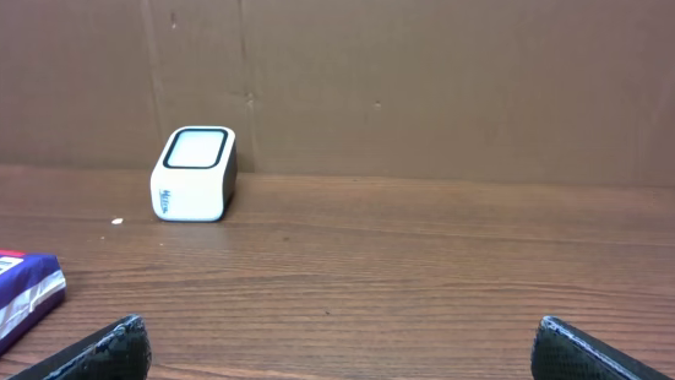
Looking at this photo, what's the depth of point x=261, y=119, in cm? About 61.8 cm.
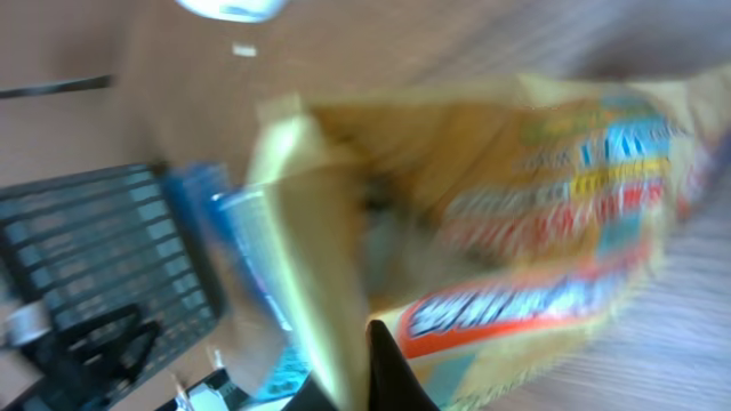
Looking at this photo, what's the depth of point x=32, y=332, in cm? About 38.5 cm.
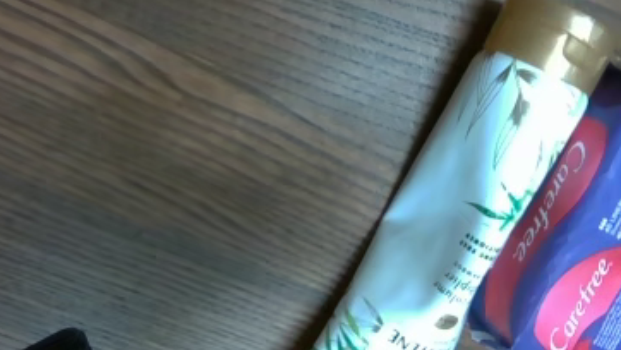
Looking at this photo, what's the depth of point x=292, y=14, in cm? About 23.1 cm.
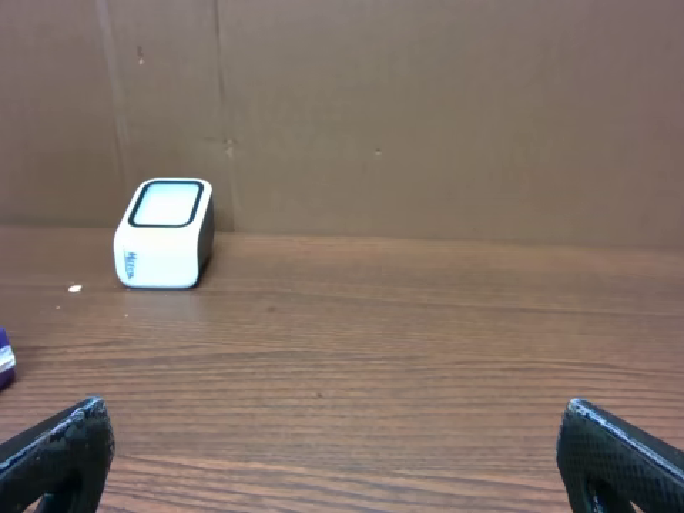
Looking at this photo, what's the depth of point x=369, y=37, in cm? About 53.7 cm.
